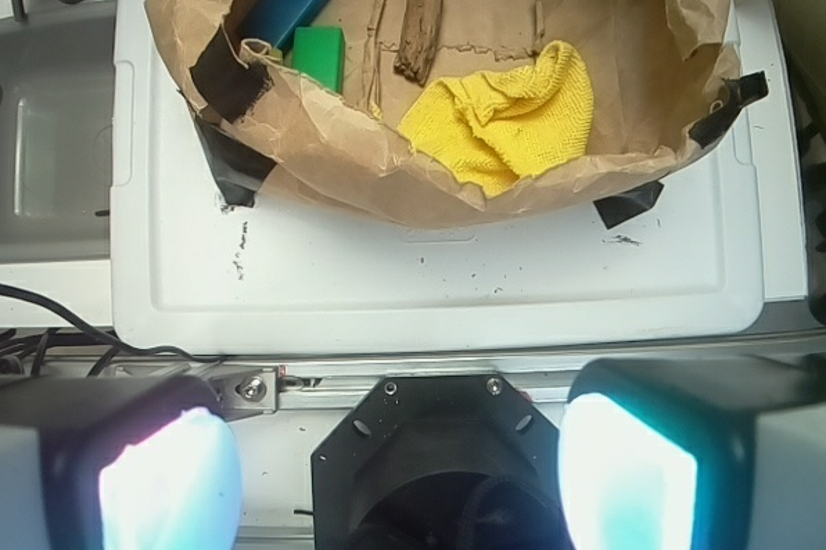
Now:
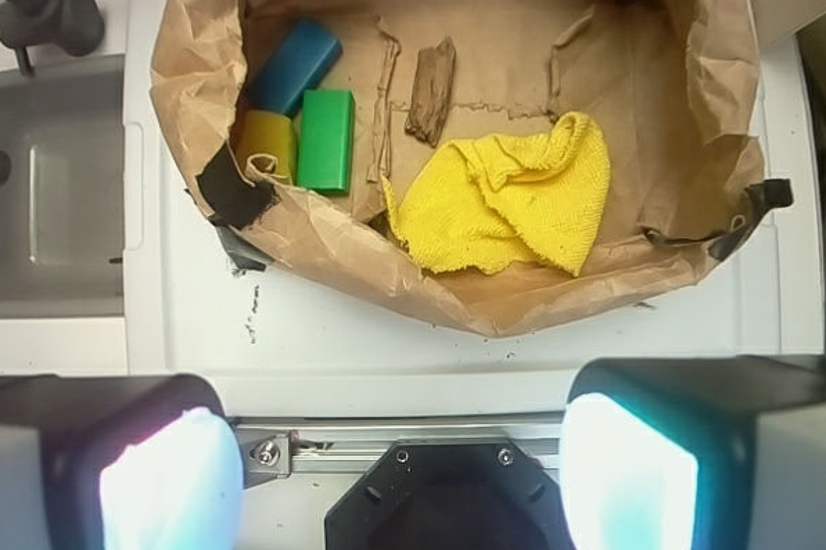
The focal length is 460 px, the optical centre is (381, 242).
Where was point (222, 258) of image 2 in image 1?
[211, 193]
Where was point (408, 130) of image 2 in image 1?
[397, 69]
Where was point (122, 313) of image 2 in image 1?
[108, 255]
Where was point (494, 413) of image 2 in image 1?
[481, 348]
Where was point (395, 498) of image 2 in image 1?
[383, 431]
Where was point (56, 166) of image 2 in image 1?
[44, 114]
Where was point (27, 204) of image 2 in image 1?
[14, 152]
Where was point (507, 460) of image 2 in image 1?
[496, 390]
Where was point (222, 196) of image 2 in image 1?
[215, 84]
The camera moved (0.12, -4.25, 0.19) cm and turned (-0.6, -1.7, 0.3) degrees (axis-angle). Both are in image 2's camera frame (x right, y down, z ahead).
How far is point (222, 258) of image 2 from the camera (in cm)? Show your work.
Match in image 1: (211, 193)
Lens distortion: small
With the camera's turn undone = (211, 193) rotated by (0.6, 1.7, -0.3) degrees = (226, 190)
Disparity in y = 190 − 258 = -68 px
Pixels from centre = 190 − 242 = -52 px
Depth = (focal length × move down − pixels from centre × move ahead) ÷ disparity = (460 × (-4.25) − (-52) × 0.19) ÷ (-68) = (-1955 − (-9.88)) ÷ (-68) = -1945.12 ÷ (-68) = 28.6 cm
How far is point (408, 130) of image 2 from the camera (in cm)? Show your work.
Match in image 1: (397, 69)
Lens distortion: small
With the camera's turn undone = (397, 69) rotated by (0.6, 1.7, -0.3) degrees = (410, 63)
Disparity in y = 63 − 130 = -67 px
Pixels from centre = 63 − 242 = -179 px
Depth = (focal length × move down − pixels from centre × move ahead) ÷ disparity = (460 × (-4.25) − (-179) × 0.19) ÷ (-67) = (-1955 − (-34.01)) ÷ (-67) = -1920.99 ÷ (-67) = 28.7 cm
